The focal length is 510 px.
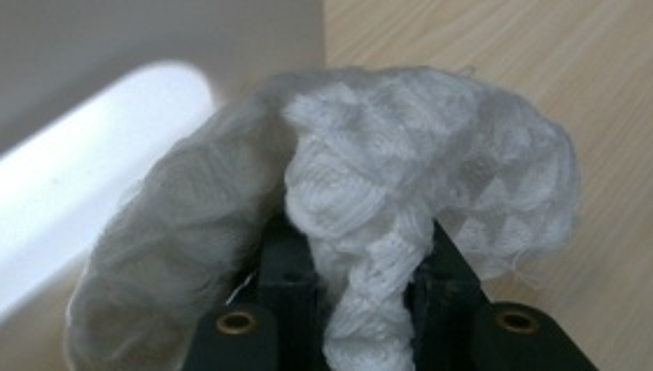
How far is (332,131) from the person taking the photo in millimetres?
86

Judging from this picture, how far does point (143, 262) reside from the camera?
0.303ft

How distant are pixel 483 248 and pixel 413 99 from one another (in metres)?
0.040

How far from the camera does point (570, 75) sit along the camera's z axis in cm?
21.7

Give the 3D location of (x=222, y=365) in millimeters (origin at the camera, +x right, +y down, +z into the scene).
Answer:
(-13, 23, 62)

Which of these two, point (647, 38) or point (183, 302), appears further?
point (647, 38)

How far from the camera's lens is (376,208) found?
0.271ft

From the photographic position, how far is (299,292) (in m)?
0.077

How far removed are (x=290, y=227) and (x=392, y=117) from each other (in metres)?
0.027

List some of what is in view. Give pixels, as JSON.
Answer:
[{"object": "crumpled white mesh cloth", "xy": [395, 180]}]

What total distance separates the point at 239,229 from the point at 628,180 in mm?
156

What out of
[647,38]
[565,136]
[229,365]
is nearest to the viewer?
[229,365]

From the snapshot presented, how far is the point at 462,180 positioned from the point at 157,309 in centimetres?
6.4

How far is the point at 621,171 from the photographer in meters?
0.189

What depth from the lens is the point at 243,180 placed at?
93 mm

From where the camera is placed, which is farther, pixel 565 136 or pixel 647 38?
pixel 647 38

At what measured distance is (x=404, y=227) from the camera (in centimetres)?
8.3

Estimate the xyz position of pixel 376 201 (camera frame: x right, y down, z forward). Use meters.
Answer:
(0.008, 0.003, 0.083)
